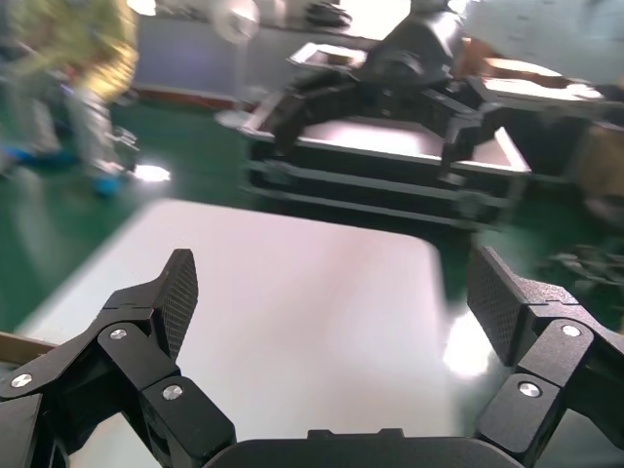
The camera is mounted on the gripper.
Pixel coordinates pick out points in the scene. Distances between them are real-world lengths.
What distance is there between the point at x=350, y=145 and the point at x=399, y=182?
About 0.30 meters
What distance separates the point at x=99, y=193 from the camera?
About 2.35 meters
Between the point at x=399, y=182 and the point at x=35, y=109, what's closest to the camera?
The point at x=399, y=182
